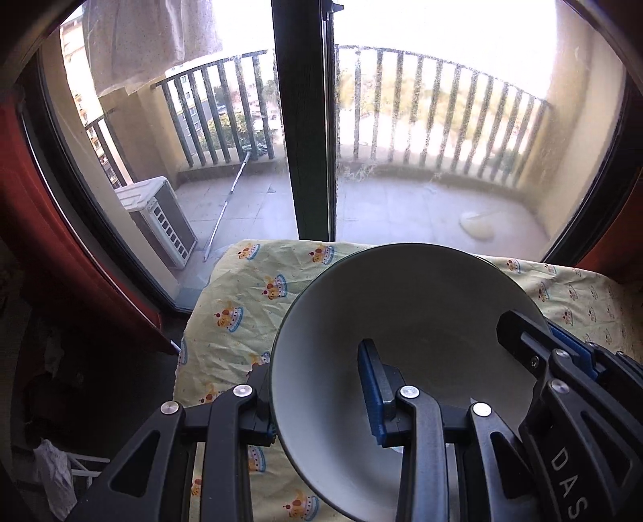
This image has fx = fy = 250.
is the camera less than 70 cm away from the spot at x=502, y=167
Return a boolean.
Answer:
true
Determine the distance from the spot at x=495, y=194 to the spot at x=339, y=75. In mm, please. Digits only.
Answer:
457
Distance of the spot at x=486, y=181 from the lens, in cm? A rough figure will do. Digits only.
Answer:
46
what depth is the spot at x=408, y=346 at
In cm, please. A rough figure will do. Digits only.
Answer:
13
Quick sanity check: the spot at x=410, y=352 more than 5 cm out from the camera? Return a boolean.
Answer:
true
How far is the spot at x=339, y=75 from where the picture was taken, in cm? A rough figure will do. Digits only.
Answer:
32
